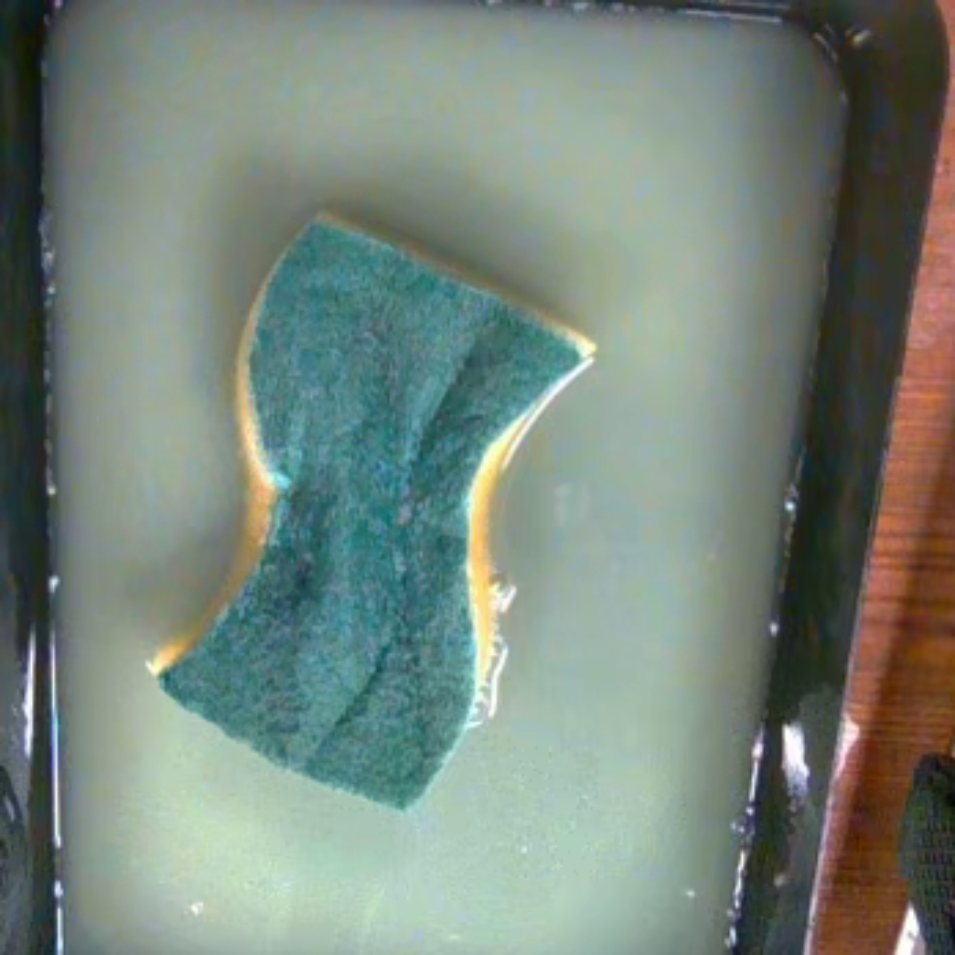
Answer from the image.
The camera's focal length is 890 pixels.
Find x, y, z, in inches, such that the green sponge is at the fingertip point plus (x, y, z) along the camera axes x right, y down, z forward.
(-0.8, -1.2, 3.9)
